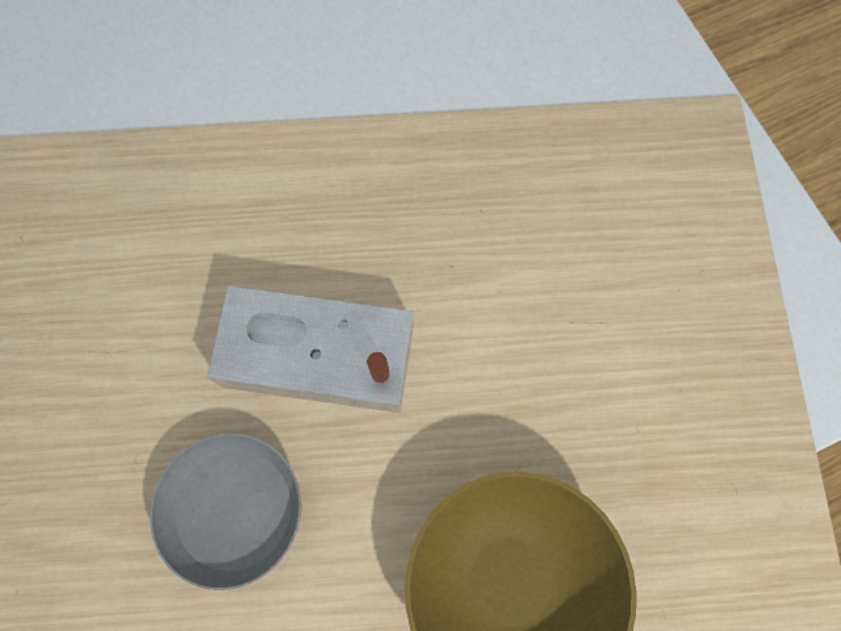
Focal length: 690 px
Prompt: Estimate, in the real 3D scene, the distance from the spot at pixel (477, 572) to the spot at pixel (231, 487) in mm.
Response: 163

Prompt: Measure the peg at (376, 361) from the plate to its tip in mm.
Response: 36

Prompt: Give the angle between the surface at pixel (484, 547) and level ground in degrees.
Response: 4

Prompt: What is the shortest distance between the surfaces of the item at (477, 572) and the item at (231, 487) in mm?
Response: 72

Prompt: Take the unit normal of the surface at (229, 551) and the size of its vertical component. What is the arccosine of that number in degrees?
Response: 0

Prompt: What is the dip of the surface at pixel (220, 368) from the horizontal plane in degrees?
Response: 0

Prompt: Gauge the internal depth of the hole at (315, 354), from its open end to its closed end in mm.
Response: 8

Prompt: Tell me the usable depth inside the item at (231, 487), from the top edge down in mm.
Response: 17

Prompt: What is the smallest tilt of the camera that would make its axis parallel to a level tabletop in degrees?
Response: 74

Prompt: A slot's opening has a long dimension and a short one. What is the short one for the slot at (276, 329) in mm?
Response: 20

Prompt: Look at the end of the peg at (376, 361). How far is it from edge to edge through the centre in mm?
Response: 12

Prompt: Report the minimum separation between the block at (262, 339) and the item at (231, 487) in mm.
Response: 30

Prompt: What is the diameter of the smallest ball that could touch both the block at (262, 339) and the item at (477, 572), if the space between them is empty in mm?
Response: 62

